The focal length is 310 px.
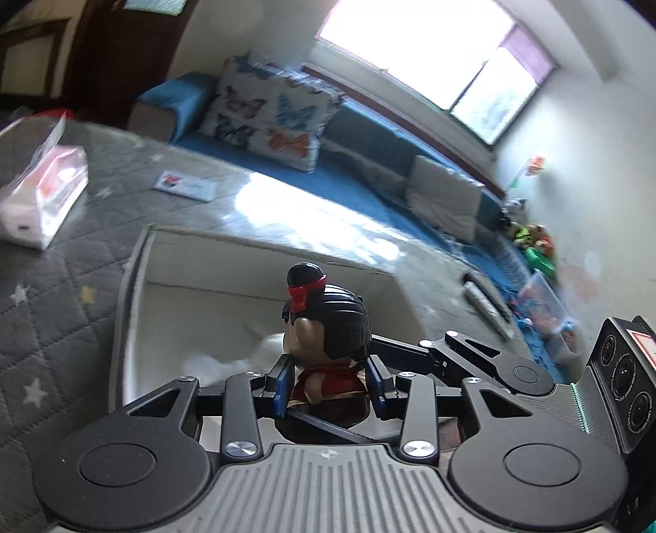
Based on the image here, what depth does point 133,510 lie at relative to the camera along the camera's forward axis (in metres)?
0.036

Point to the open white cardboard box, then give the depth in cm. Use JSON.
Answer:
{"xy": [135, 311], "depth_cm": 17.2}

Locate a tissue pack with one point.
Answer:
[41, 197]

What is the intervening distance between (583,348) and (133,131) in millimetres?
2711

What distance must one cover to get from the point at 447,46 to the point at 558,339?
2.521 metres

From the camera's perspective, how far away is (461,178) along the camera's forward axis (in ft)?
6.054

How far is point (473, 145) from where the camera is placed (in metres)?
2.472

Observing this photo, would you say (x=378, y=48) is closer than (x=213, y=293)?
No

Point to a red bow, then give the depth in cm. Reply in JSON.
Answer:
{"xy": [300, 297], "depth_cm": 14.9}

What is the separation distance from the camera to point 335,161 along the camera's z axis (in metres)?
1.713

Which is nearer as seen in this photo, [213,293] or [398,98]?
[213,293]

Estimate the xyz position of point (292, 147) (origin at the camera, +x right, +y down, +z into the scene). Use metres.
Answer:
(-0.189, -0.688, 1.372)

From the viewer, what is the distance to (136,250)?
0.644 ft

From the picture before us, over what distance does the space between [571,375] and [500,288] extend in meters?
0.827

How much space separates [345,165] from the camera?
1.736 metres

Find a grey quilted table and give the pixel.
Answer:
(49, 287)

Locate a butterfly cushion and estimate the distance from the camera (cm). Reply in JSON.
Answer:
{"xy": [270, 118], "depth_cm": 130.1}

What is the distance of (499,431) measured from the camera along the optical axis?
0.203 feet

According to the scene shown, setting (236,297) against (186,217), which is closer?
(236,297)

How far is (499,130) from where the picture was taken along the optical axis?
249.8cm

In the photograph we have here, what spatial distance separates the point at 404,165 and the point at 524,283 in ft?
3.824

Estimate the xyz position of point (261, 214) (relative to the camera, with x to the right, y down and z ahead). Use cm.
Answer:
(-10.2, -11.0, 43.6)
